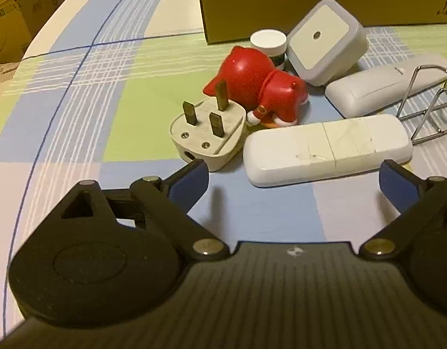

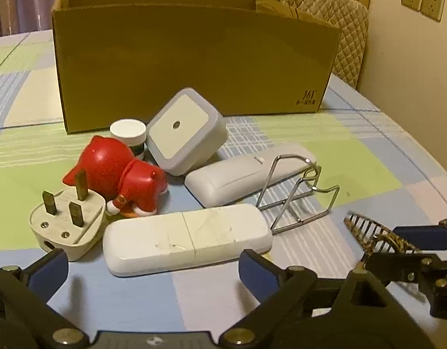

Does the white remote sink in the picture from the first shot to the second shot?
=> Yes.
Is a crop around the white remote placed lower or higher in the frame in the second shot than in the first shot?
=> Lower.
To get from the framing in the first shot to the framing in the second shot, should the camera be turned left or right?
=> Right.
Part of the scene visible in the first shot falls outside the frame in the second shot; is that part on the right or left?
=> Left.
